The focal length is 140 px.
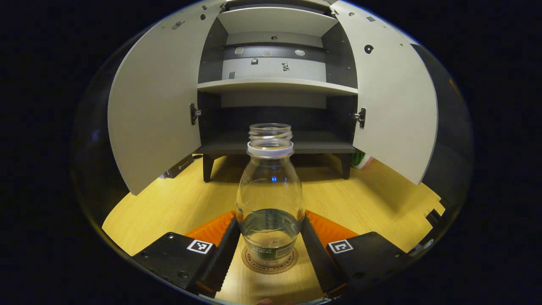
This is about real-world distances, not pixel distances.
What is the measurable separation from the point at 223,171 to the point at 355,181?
0.450m

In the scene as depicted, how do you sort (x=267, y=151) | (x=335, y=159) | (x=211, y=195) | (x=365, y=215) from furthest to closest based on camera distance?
1. (x=335, y=159)
2. (x=211, y=195)
3. (x=365, y=215)
4. (x=267, y=151)

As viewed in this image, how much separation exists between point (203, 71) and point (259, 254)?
482 millimetres

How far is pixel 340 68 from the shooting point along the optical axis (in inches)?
14.33

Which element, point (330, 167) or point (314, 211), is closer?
point (314, 211)

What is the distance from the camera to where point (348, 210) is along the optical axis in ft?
0.870

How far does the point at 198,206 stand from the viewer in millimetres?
287

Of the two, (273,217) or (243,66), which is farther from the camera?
(243,66)

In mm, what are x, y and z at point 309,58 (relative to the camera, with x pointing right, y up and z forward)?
(185, 507, 457)

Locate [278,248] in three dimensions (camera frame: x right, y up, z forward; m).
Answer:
(0.009, -0.102, 0.099)

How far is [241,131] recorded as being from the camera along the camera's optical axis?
50.5 centimetres

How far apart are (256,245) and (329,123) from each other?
526mm

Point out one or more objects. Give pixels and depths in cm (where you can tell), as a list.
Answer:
- open cabinet [275,84]: 30.3 cm
- bottle [270,199]: 9.2 cm
- coaster [269,262]

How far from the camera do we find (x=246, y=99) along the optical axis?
49.2 centimetres

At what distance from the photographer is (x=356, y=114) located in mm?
300

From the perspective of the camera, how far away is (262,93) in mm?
481

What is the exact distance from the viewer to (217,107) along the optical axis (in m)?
0.444

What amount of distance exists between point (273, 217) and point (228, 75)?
626mm
